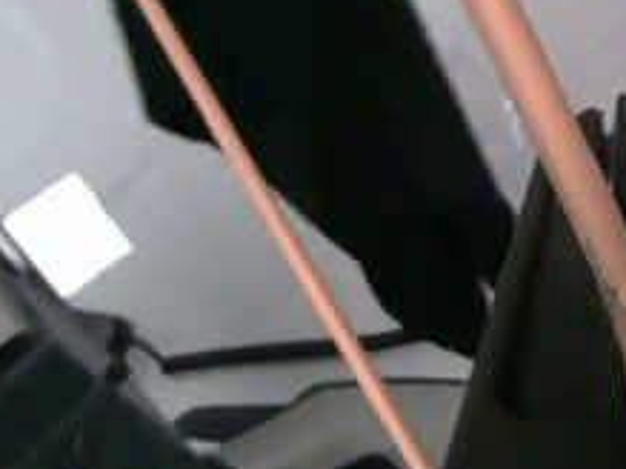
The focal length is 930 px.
true distance point <12, 50> to point <310, 453> (centimetres): 87
point <284, 438> depth (centimetres): 89
camera-to-point <295, 430> distance (centimetres): 90
depth reading for point <218, 353> (centimetres): 120
lens-to-point <241, 273> distance (centimetres): 123
camera-to-point <12, 50> distance (centimetres): 147
farther from viewpoint point <310, 453> vs point <570, 47>: point <570, 47>
